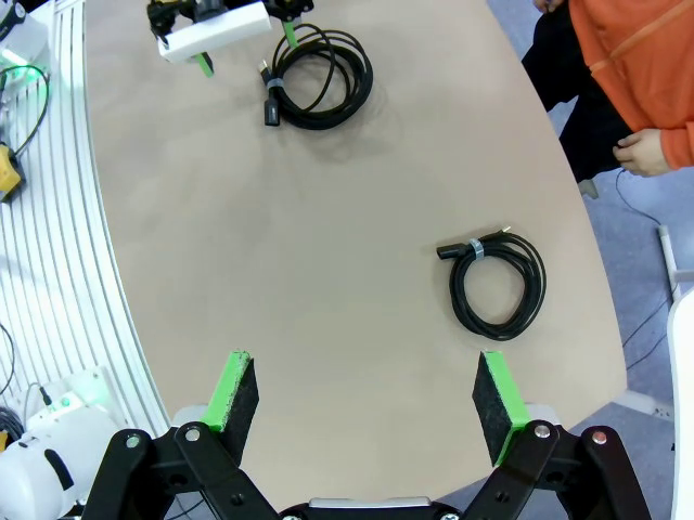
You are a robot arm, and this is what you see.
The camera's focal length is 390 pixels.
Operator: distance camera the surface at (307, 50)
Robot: About 44.6 cm.
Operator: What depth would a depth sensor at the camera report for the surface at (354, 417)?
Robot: About 43.5 cm.
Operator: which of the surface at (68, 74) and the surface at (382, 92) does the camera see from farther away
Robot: The surface at (68, 74).
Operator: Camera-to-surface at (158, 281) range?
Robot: About 42.6 cm.
